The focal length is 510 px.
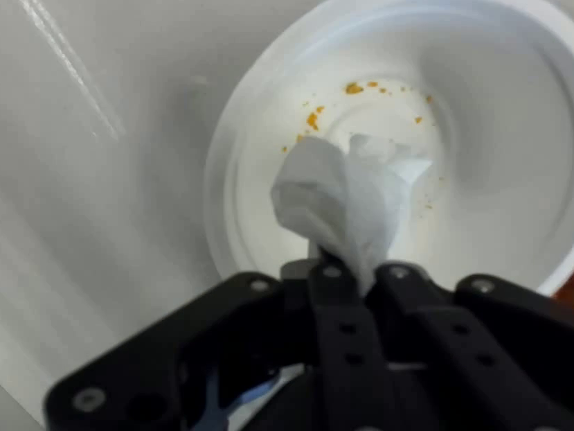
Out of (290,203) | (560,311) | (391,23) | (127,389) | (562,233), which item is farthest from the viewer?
(562,233)

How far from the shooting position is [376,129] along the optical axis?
22.9 cm

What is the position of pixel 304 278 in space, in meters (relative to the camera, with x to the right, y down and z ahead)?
(0.004, 0.017, 0.137)

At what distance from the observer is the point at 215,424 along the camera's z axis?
109 millimetres

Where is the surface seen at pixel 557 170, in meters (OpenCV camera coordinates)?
(0.109, -0.018, 0.217)

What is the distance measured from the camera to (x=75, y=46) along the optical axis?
8.24 inches

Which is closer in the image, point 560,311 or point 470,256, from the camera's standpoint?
point 560,311

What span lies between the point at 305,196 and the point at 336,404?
79 mm

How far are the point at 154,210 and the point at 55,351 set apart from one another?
103 mm

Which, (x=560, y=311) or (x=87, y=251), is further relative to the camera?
(x=87, y=251)

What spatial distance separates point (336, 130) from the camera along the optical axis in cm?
22.7

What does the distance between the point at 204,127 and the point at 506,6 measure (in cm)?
12.6

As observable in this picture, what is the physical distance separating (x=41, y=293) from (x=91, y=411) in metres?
0.199

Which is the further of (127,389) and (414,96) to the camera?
(414,96)

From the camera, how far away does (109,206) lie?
23.9 cm

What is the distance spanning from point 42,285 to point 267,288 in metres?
0.180

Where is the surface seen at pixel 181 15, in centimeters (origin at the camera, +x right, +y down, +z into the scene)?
(-4.4, -8.4, 21.0)

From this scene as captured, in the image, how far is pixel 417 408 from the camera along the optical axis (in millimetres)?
90

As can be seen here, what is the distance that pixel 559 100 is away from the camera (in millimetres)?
205

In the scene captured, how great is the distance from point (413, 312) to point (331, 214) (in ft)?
0.139

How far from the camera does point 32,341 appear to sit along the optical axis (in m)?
0.265

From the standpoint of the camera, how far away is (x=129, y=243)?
248 millimetres

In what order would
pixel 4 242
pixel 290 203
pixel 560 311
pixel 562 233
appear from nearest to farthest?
1. pixel 560 311
2. pixel 290 203
3. pixel 562 233
4. pixel 4 242
